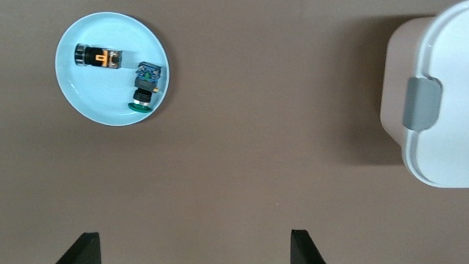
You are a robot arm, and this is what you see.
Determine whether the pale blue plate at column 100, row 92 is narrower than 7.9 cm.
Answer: No
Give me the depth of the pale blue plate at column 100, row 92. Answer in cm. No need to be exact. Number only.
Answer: 55
